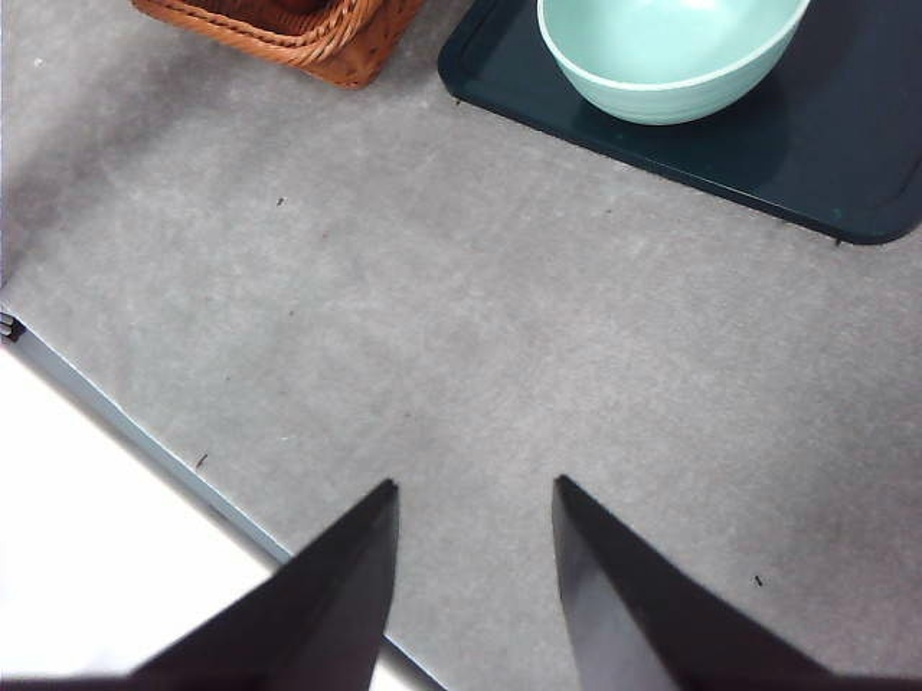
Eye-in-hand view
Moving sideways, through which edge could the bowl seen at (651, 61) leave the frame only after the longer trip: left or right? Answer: left
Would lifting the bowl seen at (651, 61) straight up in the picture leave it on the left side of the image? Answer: no
